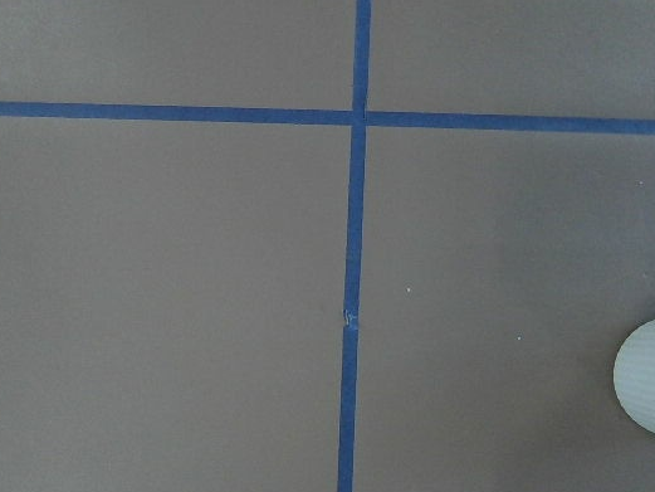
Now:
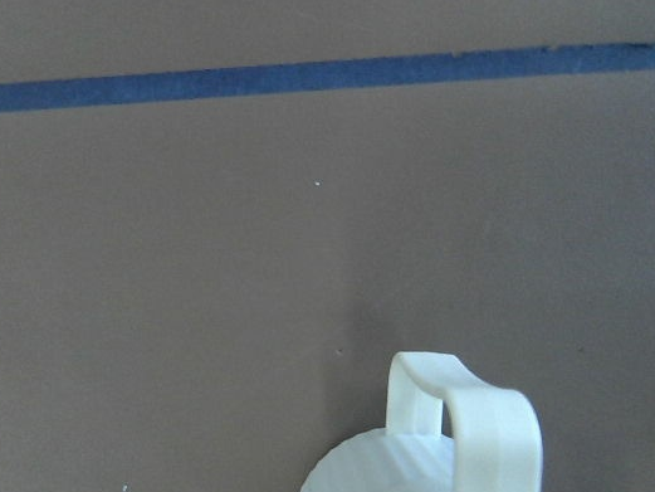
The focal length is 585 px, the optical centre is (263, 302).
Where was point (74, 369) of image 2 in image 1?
[498, 269]
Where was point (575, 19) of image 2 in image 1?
out of view
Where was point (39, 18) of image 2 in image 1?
[500, 84]
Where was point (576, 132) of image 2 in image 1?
out of view
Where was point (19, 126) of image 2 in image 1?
[483, 138]
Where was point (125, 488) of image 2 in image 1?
[519, 338]
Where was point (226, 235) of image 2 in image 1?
[589, 205]
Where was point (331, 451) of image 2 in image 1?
[640, 326]
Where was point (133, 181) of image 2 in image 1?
[541, 172]
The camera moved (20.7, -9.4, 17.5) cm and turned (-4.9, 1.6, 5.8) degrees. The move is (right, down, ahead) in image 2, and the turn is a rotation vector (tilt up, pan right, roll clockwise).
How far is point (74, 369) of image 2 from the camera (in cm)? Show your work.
In image 1: (498, 269)
Lens distortion: small
With the camera's turn undone = (498, 269) rotated by (4.9, -1.6, -5.8) degrees = (474, 196)
Disparity in x = 474 − 74 = 400 px
Pixels from centre = 474 − 263 = 211 px
Depth = (focal length × move right − pixels from centre × move ahead) ÷ disparity = (585 × 20.7 − 211 × 17.5) ÷ 400 = (12109.5 − 3692.5) ÷ 400 = 8417 ÷ 400 = 21.0 cm
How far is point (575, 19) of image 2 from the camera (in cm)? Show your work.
In image 1: out of view, so can't triangulate
Estimated depth ≈ 19.9 cm
